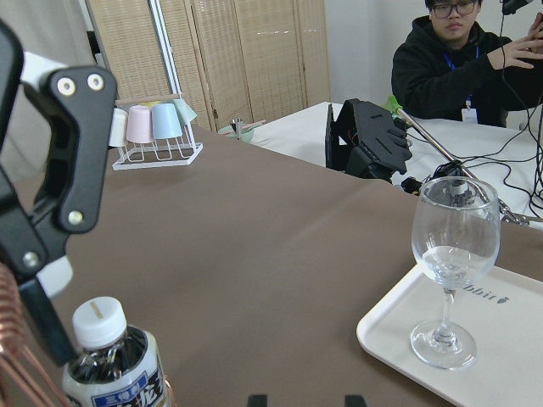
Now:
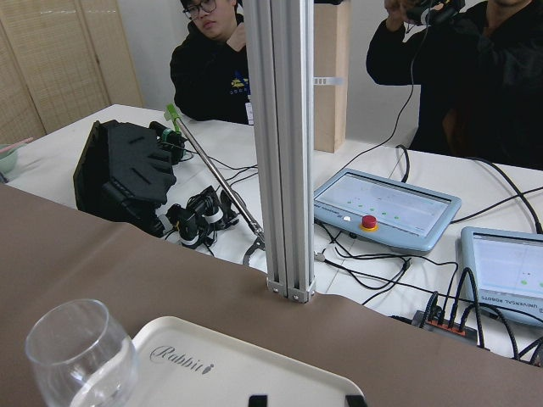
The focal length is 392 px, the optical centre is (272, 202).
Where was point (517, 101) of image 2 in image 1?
out of view
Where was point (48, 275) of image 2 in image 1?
[317, 210]
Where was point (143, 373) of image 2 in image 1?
[433, 292]
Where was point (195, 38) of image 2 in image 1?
[418, 37]
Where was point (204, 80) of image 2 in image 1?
[424, 77]
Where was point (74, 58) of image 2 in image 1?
[286, 65]
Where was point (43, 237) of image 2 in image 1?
[304, 184]
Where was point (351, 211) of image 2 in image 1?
out of view
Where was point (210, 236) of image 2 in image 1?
hidden
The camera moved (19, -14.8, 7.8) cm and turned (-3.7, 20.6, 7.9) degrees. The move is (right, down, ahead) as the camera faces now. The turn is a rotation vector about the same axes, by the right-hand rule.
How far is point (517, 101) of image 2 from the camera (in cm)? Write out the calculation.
Match in image 1: out of view, so can't triangulate
Depth by eye ~ 112.9 cm
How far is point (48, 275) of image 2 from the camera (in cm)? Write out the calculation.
Match in image 1: (317, 210)
Lens distortion: small
With the camera's turn undone = (317, 210) rotated by (3.7, -20.6, -7.9) degrees = (173, 188)
Parallax in x = 173 - 48 = 125 px
Pixels from centre = 173 - 272 = -99 px
Depth = (focal length * move right - pixels from centre * move ahead) / parallax = (392 * 19 - (-99) * 7.8) / 125 = (7448 - (-772.2)) / 125 = 8220.2 / 125 = 65.8 cm
